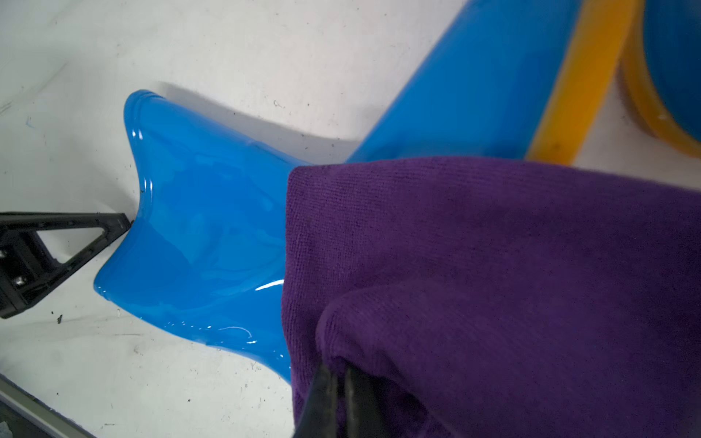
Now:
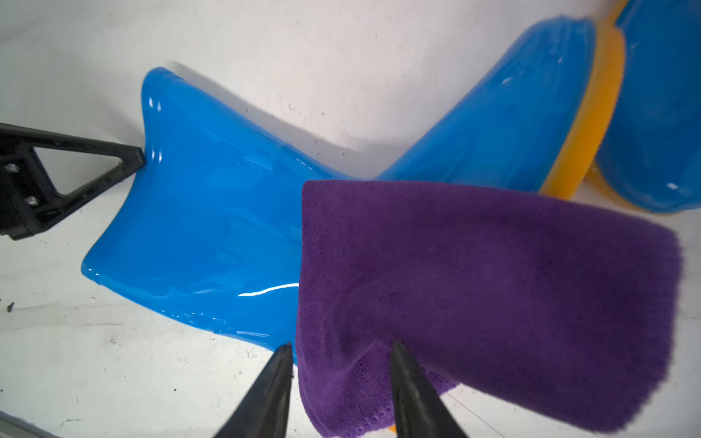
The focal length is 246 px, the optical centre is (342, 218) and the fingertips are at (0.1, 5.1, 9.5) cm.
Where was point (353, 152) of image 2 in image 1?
[344, 140]
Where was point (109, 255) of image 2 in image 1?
[117, 278]
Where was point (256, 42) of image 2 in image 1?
[238, 44]
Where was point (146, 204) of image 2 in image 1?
[145, 227]
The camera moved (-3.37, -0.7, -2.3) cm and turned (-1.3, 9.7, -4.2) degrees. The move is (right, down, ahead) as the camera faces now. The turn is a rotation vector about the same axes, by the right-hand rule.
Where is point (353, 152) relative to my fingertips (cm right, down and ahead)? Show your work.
Match in image 1: (344, 140)
Lens distortion: small
Corrected for the turn = (344, 140) rotated by (1.3, -9.7, 4.2) degrees = (308, 132)
Shift in x = 308 − 353 = -45 px
Pixels from centre = 308 − 342 = -34 px
Depth = (focal length × move right − pixels from centre × move ahead) / shift = (246 × (-3.37) − (-34) × (-2.3)) / (-45) = (-829.02 − 78.2) / (-45) = -907.22 / (-45) = 20.2 cm
Right of the camera ≈ 0.9 cm
Down from the camera ≈ -5.1 cm
From the fingertips = (right, down, depth) − fingertips = (0.9, -5.1, 20.2) − (0.1, 5.1, 9.5) = (0.8, -10.2, 10.7) cm
Is that point where the fingertips would close? no
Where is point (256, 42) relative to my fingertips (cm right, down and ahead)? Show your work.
Match in image 1: (238, 44)
Lens distortion: small
Corrected for the turn = (238, 44) rotated by (1.3, -9.7, 4.2) degrees = (197, 10)
Shift in x = 197 − 256 = -59 px
Pixels from centre = 197 − 342 = -145 px
Depth = (focal length × move right − pixels from centre × move ahead) / shift = (246 × (-3.37) − (-145) × (-2.3)) / (-59) = (-829.02 − 333.5) / (-59) = -1162.52 / (-59) = 19.7 cm
Right of the camera ≈ -6.9 cm
Down from the camera ≈ -13.2 cm
From the fingertips = (right, down, depth) − fingertips = (-6.9, -13.2, 19.7) − (0.1, 5.1, 9.5) = (-7.0, -18.3, 10.2) cm
Is that point where the fingertips would close? no
